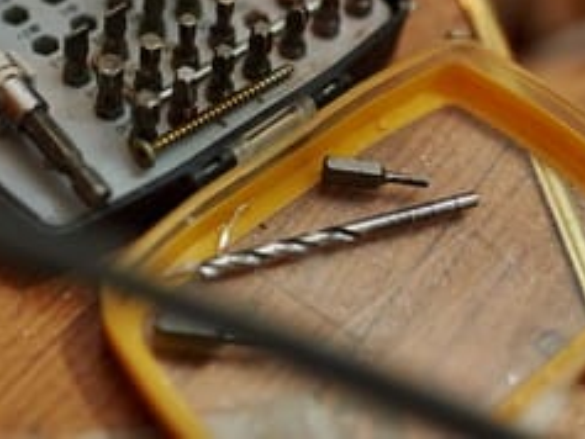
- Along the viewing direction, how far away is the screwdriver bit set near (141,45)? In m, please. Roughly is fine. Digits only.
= 0.41
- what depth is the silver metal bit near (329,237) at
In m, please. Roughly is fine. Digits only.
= 0.39
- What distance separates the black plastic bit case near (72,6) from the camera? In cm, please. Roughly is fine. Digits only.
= 43
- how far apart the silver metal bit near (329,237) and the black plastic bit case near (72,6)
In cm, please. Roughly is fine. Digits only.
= 8
